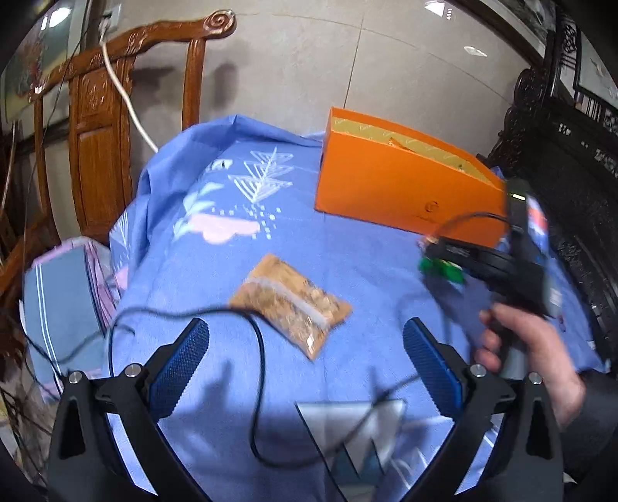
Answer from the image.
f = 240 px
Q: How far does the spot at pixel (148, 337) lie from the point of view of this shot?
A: 0.161 meters or so.
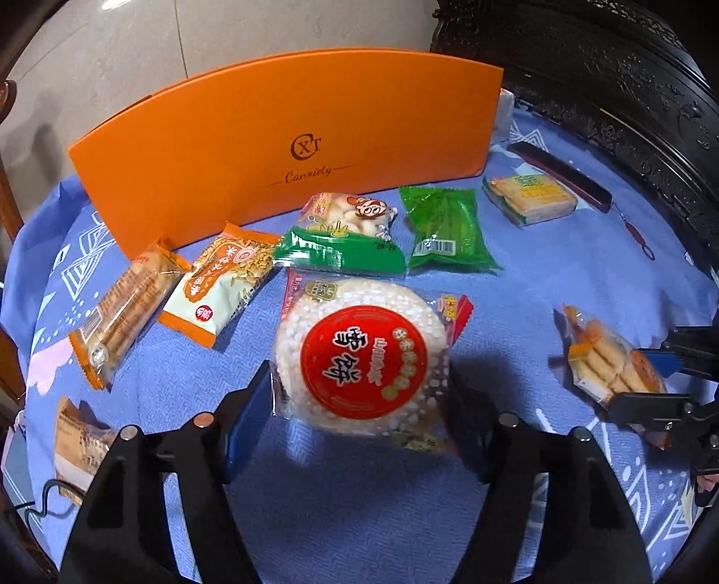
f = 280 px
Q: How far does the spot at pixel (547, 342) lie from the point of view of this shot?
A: 0.129 meters or so.
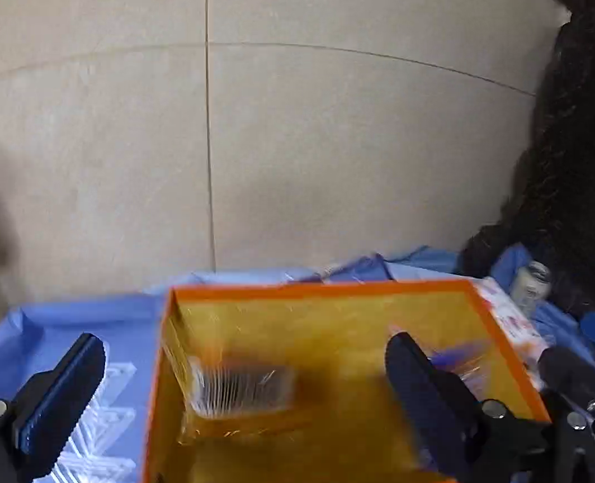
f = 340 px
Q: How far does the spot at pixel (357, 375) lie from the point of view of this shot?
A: 0.381 meters or so.
